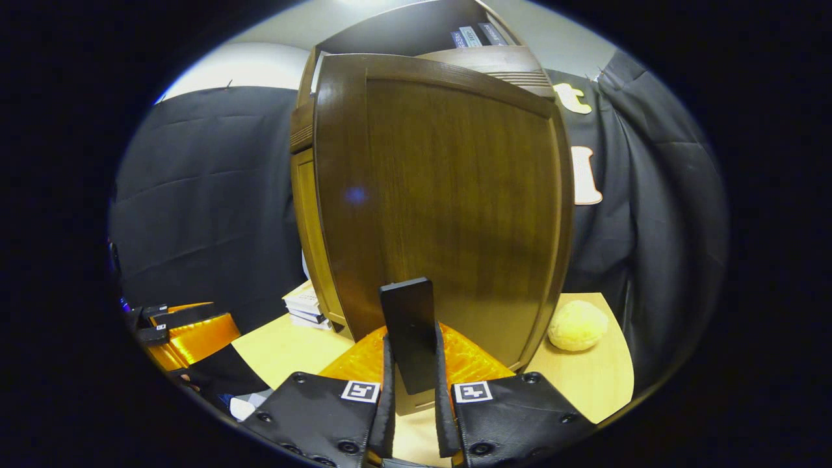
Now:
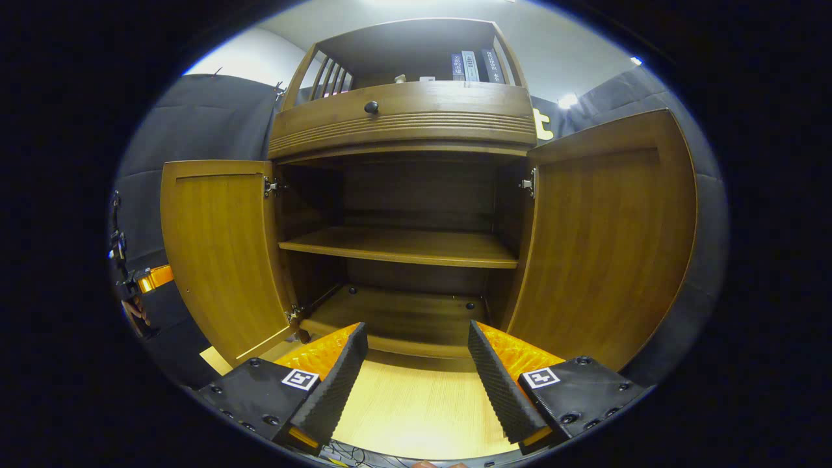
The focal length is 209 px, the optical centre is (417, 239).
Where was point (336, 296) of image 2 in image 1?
hidden
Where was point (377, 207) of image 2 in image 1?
hidden
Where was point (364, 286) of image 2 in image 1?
hidden
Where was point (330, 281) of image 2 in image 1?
hidden
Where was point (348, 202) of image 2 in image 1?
hidden
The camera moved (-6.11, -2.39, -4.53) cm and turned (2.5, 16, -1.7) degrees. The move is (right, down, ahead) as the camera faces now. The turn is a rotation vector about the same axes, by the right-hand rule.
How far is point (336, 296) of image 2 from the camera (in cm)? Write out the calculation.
Same point in image 1: hidden, so can't triangulate
Depth by eye: about 70.2 cm
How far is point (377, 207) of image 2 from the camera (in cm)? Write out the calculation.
Same point in image 1: hidden, so can't triangulate
Depth by eye: about 73.3 cm
